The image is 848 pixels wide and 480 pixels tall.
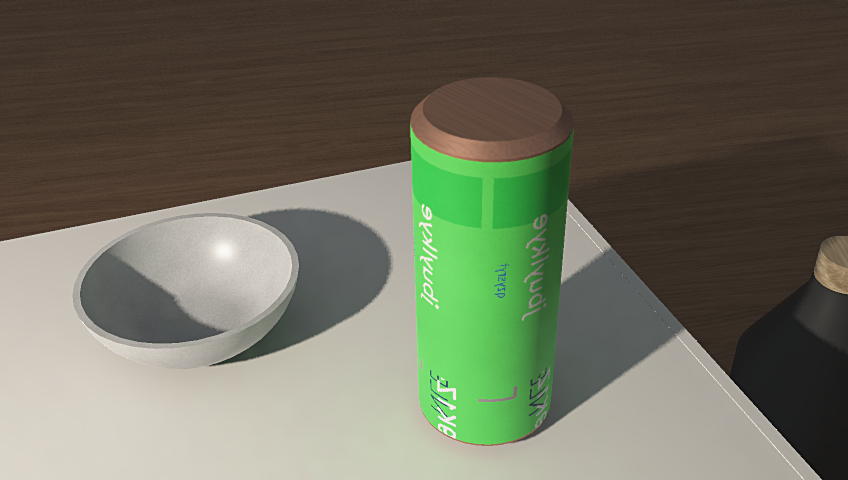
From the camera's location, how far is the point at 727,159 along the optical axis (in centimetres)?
116.5

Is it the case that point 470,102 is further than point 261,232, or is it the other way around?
point 261,232

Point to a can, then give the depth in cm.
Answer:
[488,254], 30.2 cm

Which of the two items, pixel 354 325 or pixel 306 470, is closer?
pixel 306 470

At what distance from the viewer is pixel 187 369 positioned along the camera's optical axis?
15.65 inches

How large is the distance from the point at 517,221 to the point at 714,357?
0.634 m

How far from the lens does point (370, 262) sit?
0.458m

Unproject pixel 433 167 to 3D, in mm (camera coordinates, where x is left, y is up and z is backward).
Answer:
(-3, 23, -292)

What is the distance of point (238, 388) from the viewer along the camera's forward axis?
38.8 centimetres

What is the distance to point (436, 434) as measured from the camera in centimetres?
36.5

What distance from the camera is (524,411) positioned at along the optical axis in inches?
13.71

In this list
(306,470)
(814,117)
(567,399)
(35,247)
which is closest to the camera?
(306,470)

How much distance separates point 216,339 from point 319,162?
825mm

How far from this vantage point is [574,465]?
0.351m

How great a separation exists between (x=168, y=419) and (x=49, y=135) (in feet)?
3.235

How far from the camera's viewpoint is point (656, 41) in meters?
1.465

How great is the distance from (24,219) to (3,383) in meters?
0.753

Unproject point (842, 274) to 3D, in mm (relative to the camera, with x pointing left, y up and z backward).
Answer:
(-213, -18, -472)
